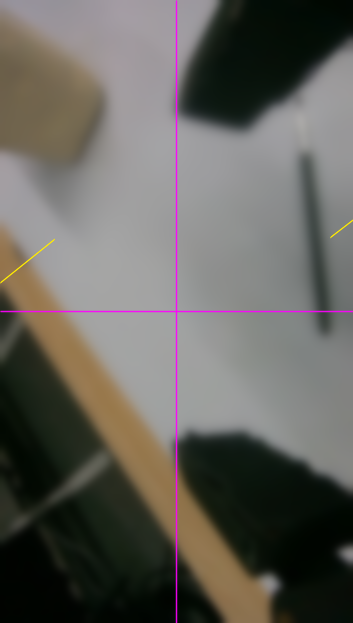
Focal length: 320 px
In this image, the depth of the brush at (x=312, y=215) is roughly 20.2 cm.
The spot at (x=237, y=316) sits 24.3 cm from the camera.
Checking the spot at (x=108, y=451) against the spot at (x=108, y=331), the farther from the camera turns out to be the spot at (x=108, y=451).
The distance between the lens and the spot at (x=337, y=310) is 20.4 cm.
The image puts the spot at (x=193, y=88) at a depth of 7.6 cm.
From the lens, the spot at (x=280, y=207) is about 21.4 cm away.
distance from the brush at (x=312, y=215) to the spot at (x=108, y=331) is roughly 21.4 cm
